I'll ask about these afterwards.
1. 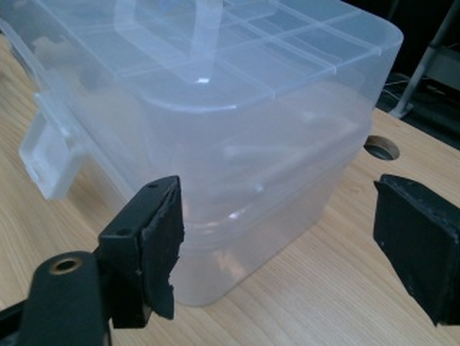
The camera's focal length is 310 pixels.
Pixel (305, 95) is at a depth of 6.2 inches.
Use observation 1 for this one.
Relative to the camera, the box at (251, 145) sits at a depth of 5.8 inches.
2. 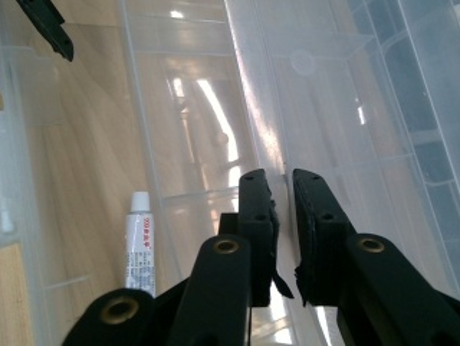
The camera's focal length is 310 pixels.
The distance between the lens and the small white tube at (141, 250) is 9.4 inches.
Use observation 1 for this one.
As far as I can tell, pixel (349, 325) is 9.3 inches from the camera.
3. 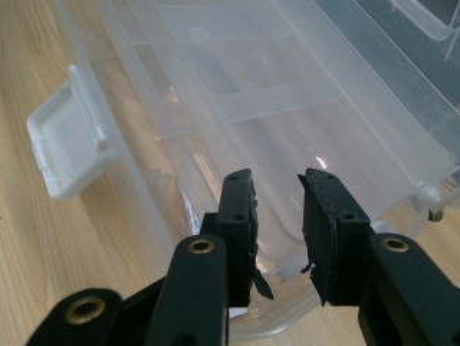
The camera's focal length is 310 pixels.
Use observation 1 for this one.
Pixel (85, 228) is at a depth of 11.1 inches.
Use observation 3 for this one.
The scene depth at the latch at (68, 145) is 8.1 inches.
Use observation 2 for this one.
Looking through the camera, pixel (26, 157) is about 6.5 inches away.
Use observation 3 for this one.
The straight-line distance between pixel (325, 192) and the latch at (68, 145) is 7.0 inches.
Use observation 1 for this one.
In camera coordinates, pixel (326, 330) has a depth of 9.2 inches.
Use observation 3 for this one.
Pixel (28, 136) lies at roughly 10.8 inches from the camera.
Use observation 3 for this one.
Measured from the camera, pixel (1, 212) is 9.3 inches away.
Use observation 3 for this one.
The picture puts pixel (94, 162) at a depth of 7.3 inches.
